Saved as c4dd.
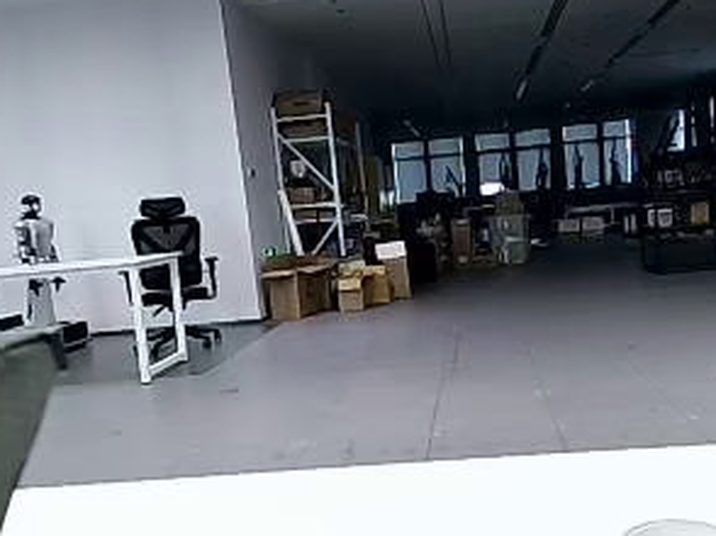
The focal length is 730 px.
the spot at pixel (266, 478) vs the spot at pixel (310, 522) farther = spot at pixel (266, 478)
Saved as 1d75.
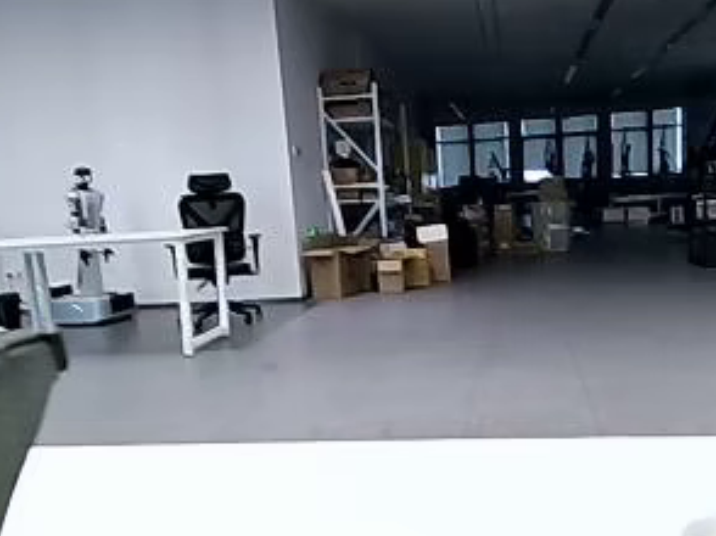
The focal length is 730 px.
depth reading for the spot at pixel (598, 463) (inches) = 18.6
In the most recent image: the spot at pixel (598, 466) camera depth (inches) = 18.4
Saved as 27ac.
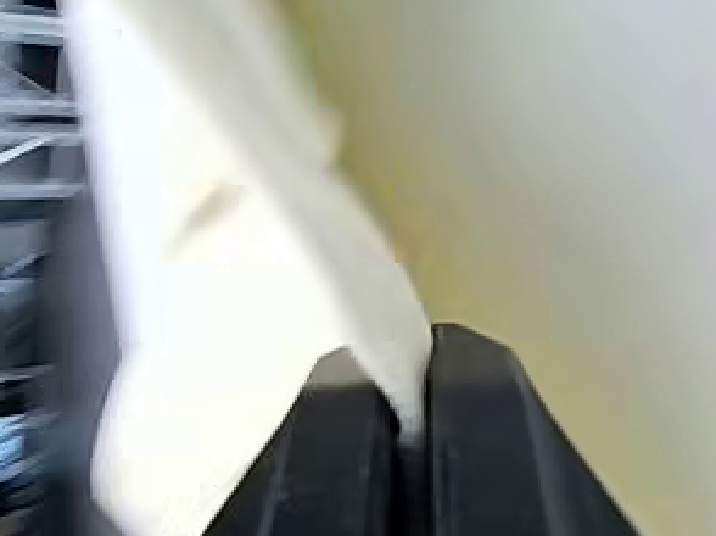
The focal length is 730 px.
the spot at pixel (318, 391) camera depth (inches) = 2.9
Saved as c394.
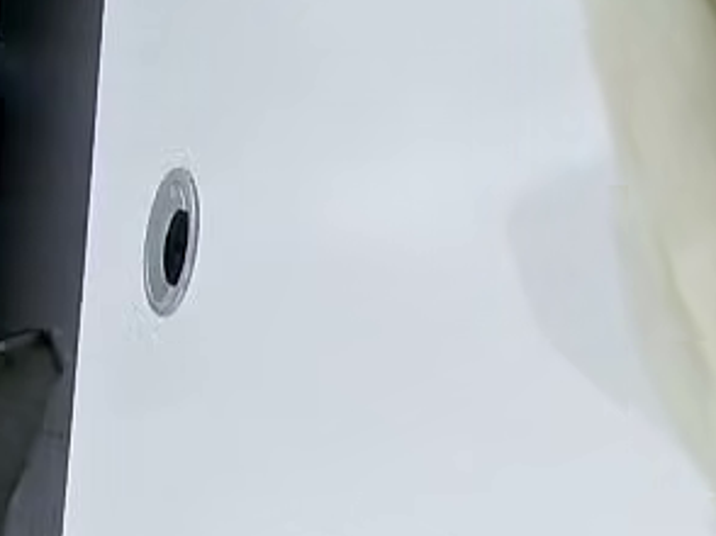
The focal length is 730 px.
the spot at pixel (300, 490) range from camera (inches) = 8.2
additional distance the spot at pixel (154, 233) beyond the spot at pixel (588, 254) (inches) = 10.0
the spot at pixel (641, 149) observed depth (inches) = 3.6
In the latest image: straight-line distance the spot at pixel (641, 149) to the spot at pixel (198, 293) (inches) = 9.4
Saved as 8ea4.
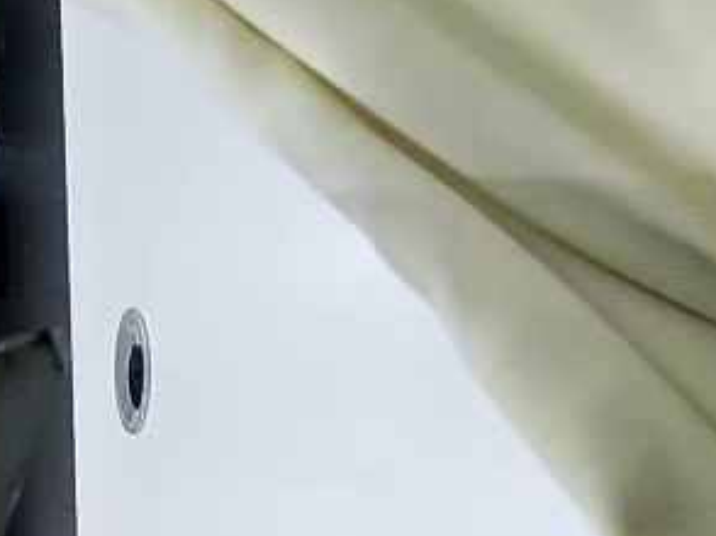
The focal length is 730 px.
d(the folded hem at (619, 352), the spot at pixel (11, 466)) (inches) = 2.8
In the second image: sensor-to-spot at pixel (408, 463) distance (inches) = 20.2
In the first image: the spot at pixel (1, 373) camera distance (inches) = 3.8
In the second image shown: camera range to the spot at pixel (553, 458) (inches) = 19.5
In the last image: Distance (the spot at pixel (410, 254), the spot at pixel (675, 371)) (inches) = 1.7
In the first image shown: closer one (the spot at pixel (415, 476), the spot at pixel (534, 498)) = spot at pixel (534, 498)
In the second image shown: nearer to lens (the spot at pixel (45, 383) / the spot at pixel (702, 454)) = spot at pixel (45, 383)
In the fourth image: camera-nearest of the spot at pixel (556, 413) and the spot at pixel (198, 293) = spot at pixel (556, 413)
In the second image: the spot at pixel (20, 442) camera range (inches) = 3.5
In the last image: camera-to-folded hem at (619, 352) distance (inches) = 3.4
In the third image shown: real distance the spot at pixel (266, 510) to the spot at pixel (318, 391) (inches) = 0.6
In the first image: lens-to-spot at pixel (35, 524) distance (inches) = 20.4
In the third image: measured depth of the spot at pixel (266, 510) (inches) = 2.5
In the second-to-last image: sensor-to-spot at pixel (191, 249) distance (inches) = 12.6
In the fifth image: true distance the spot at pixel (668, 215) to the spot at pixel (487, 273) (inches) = 1.0
